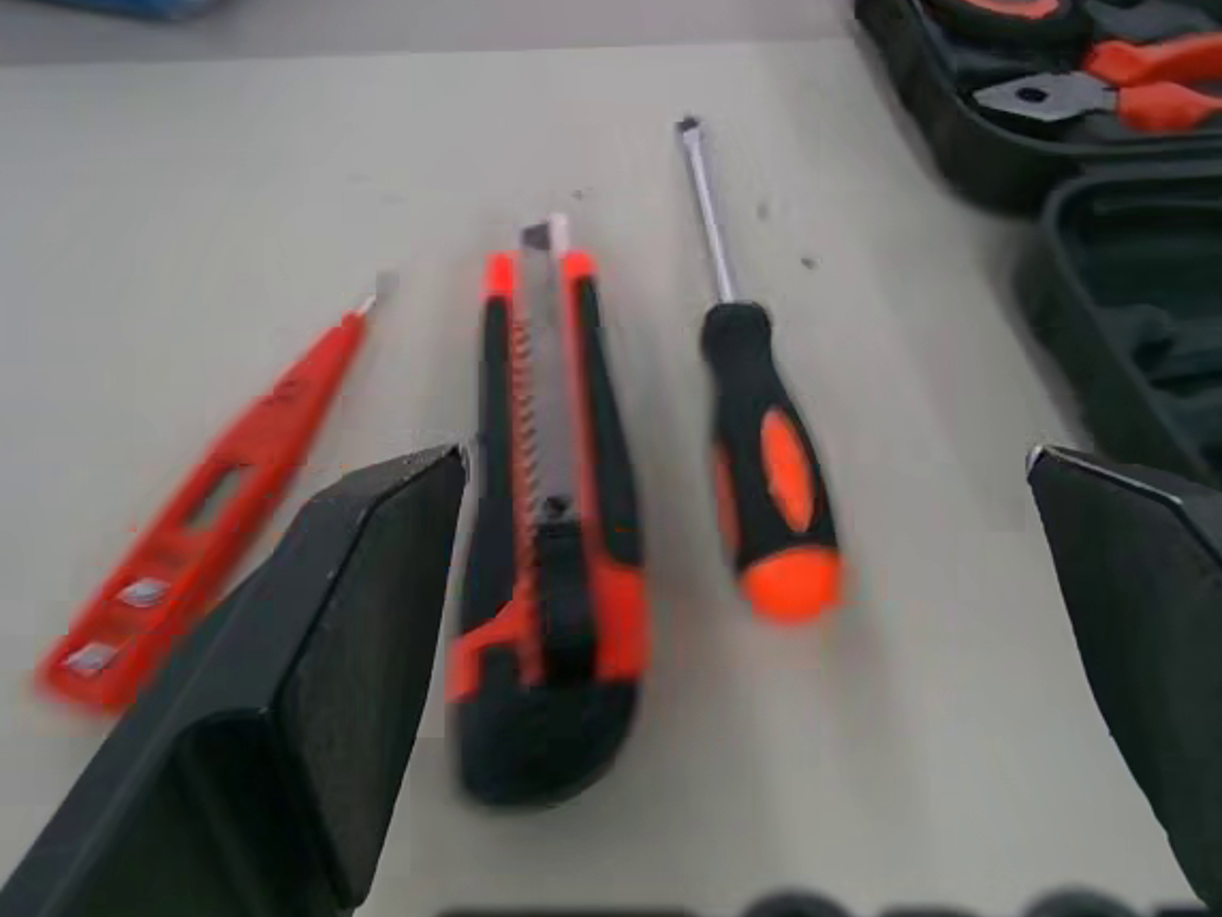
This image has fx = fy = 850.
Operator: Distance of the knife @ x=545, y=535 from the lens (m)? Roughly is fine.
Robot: About 0.18m.
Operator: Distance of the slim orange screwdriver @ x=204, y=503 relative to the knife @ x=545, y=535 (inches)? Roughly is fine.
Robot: About 3in.
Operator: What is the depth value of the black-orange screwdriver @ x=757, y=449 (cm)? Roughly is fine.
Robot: About 20cm.
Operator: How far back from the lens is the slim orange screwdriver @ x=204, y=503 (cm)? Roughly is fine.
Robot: About 19cm.
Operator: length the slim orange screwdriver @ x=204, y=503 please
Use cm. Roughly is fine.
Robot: About 11cm.
